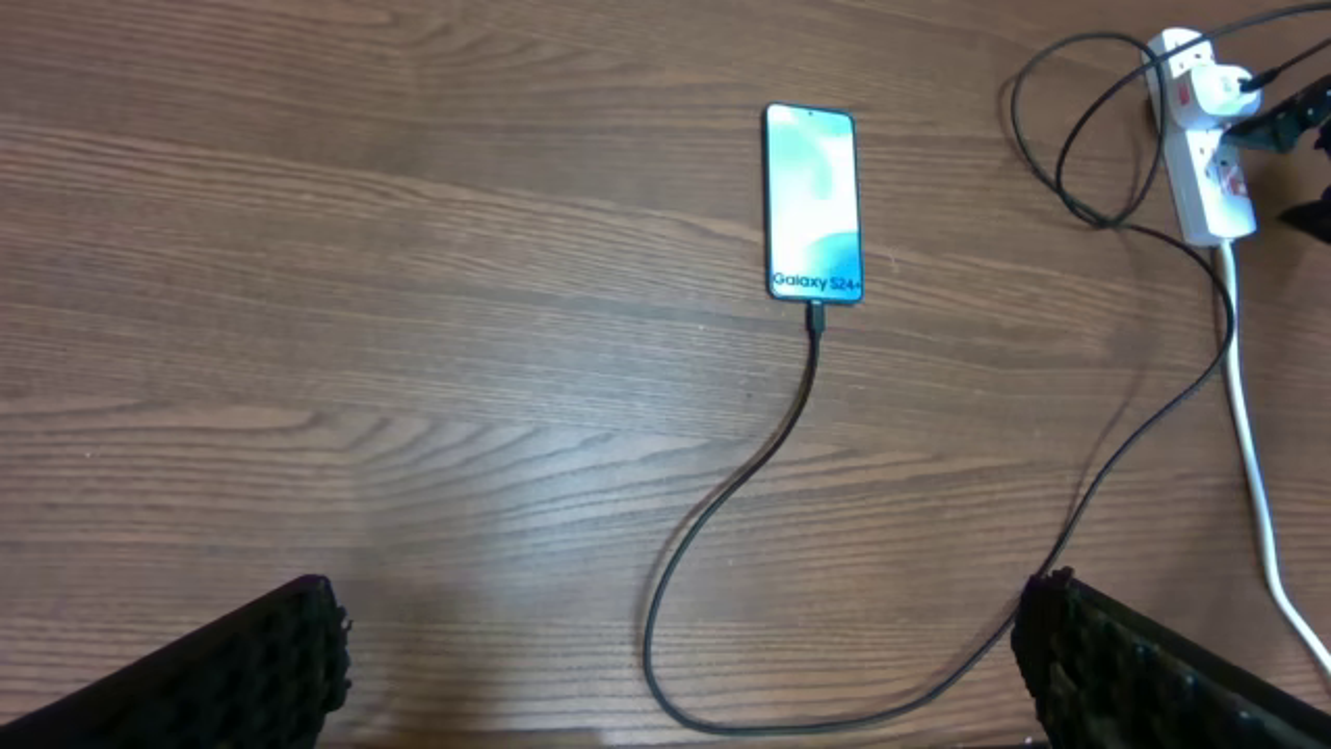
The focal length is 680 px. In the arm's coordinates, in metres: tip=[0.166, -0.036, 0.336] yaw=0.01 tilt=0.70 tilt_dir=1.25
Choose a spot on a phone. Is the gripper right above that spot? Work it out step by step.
Phone: pixel (816, 259)
Going straight down, the gripper lands at: (516, 535)
Offset right in the picture ≈ 0.208 m
Offset up in the picture ≈ 0.202 m
Picture right, in the arm's axes = (cos(yaw), sin(yaw)) = (cos(0.01), sin(0.01)) = (1.000, 0.010)
Picture up, in the arm's axes = (-sin(yaw), cos(yaw)) = (-0.010, 1.000)
Move = offset right · picture right + offset up · picture up = 0.208 · (1.000, 0.010) + 0.202 · (-0.010, 1.000) = (0.206, 0.204) m
Target = tip + move = (0.166, -0.036) + (0.206, 0.204) = (0.372, 0.168) m
Length of the move = √(0.206² + 0.204²) = 0.290 m
Lined up (within 0.02 m)? 0.290 ≥ 0.02, so no
